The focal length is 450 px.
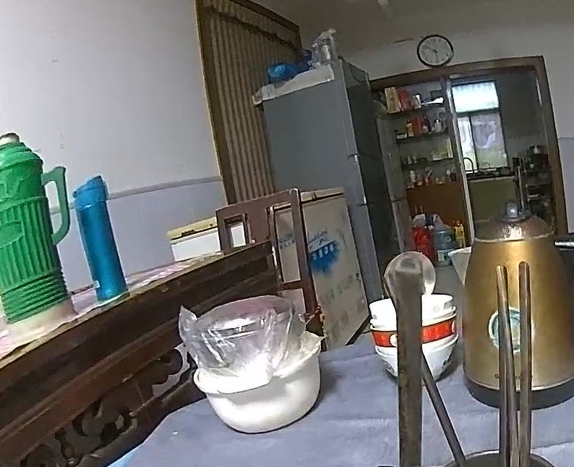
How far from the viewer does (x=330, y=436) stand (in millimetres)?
486

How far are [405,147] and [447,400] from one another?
4.37 metres

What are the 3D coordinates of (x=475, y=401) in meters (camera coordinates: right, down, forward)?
(0.226, 0.199, 0.474)

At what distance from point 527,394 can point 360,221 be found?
8.997 feet

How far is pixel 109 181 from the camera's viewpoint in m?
1.93

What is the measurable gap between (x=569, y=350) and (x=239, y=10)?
336.1 centimetres

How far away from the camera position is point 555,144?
3856 millimetres

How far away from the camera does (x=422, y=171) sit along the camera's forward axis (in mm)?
4554

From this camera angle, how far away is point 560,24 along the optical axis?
3.59 metres

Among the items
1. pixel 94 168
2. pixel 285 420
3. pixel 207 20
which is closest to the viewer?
pixel 285 420

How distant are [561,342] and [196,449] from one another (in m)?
0.48

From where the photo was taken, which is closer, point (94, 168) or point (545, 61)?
point (94, 168)

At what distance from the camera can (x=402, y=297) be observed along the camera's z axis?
9.2 centimetres

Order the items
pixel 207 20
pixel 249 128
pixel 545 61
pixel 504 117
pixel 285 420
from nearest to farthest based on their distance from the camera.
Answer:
pixel 285 420, pixel 207 20, pixel 249 128, pixel 545 61, pixel 504 117

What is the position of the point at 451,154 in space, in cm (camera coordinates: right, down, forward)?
(166.0, -89.2, 444.8)

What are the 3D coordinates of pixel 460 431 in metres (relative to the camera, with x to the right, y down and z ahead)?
(0.186, 0.212, 0.420)

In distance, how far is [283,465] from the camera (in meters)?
0.45

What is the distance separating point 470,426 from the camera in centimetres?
42.5

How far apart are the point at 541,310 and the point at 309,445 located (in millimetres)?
311

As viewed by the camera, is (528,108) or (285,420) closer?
(285,420)

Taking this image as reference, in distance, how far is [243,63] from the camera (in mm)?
3113

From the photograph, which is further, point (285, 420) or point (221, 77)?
point (221, 77)

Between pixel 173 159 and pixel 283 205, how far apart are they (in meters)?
0.90
